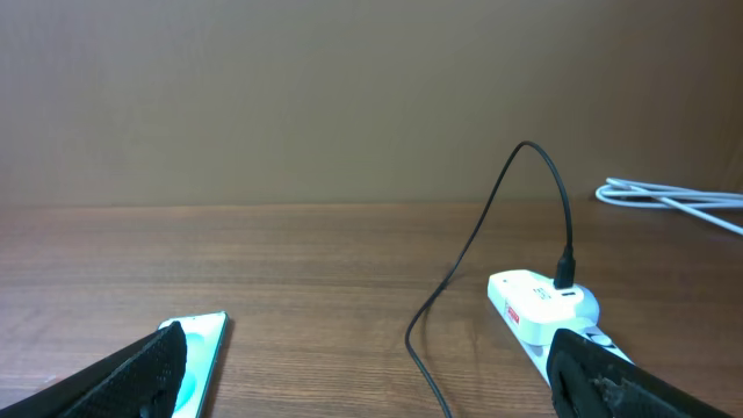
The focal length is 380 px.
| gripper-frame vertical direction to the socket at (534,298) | Down |
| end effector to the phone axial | 0.184 meters |
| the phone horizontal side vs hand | Left |
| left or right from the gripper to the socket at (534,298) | Right |
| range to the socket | 0.307 meters |
